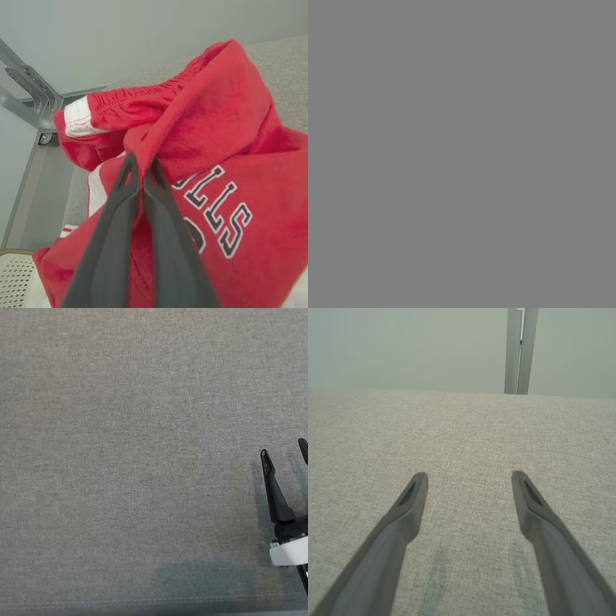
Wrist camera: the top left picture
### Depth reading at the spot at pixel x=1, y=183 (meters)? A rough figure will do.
0.50 metres

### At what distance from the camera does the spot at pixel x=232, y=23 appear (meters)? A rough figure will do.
0.45 metres

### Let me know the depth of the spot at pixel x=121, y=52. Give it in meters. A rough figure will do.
0.51 metres

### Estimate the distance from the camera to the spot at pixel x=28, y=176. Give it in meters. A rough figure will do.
0.59 metres

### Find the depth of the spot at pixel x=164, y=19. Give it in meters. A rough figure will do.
0.44 metres

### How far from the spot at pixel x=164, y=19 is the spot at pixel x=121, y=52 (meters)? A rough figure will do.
0.13 metres

